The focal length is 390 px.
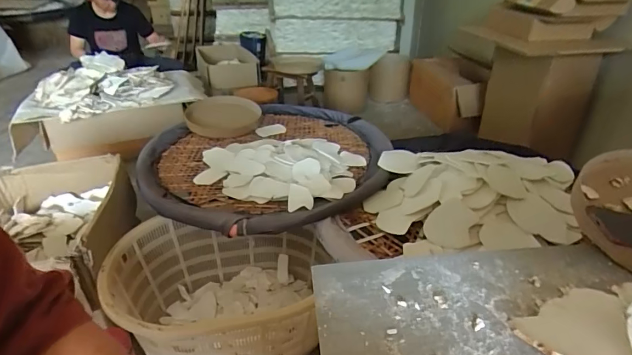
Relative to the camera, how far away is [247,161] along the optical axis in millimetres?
1307

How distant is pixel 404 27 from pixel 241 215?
1834 mm

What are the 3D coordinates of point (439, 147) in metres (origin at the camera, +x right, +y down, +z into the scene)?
(0.457, -0.110, 1.441)

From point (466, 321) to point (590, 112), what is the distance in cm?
146.5

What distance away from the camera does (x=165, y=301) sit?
1.17m

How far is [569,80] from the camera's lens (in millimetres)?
1461

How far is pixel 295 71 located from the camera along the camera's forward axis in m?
2.66

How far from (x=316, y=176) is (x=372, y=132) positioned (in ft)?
1.76

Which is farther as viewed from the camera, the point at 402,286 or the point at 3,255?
the point at 402,286

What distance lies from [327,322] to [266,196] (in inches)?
27.61

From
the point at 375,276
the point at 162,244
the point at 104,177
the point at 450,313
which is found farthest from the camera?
the point at 104,177

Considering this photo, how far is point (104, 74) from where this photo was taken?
2247 mm

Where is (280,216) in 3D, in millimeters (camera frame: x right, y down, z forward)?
(-95, 105, 1042)

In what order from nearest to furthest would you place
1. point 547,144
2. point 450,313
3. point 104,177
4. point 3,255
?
point 3,255, point 450,313, point 104,177, point 547,144

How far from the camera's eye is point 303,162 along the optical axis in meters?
1.19

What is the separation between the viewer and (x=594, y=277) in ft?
1.65

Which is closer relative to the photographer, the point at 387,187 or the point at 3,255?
the point at 3,255

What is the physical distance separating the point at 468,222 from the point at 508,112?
2.900 ft

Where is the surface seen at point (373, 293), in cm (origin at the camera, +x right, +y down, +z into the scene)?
(7.3, 14.6, 49.1)

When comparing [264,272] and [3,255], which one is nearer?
[3,255]

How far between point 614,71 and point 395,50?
4.615ft

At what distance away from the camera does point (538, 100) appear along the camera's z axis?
5.001ft

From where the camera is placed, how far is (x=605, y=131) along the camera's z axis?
5.040ft
